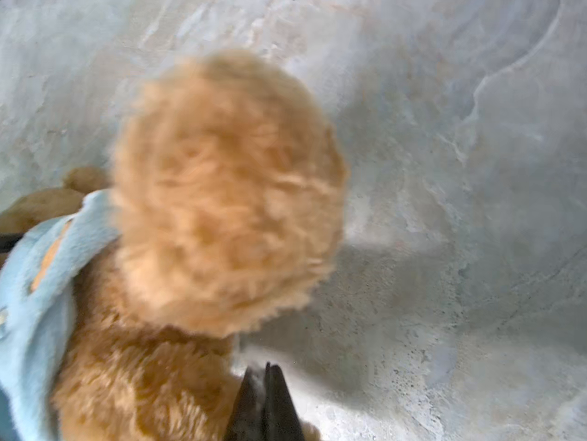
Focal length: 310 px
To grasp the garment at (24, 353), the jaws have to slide left.
